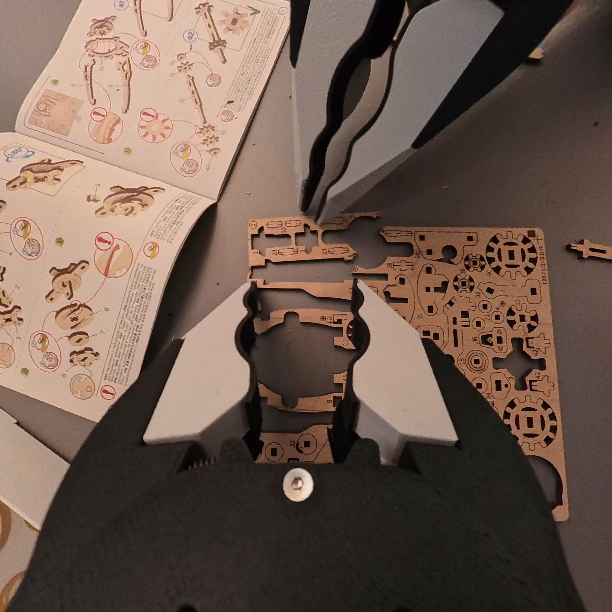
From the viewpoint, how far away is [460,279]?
15.6 cm

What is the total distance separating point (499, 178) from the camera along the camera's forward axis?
0.549 feet

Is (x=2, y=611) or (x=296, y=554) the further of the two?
(x=2, y=611)

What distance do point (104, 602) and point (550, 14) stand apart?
16.8cm

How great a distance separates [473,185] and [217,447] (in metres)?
0.201

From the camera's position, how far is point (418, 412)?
0.221 ft

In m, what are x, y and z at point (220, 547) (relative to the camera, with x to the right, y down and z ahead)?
(-0.014, 0.040, 0.043)

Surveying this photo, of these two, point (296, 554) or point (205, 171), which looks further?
point (205, 171)

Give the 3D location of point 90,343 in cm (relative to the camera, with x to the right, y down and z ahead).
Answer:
(-12.2, 2.1, 14.5)

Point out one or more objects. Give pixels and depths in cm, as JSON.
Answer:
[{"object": "parts sheet", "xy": [463, 331], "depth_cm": 15.3}]

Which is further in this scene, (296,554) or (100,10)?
(100,10)

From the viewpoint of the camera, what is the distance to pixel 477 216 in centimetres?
16.4

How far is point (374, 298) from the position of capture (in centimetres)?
11.5

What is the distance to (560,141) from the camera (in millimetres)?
171

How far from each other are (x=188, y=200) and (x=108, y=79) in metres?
0.107

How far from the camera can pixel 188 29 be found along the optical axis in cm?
17.7

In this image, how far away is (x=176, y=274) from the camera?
0.523 feet

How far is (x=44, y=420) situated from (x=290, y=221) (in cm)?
18.5
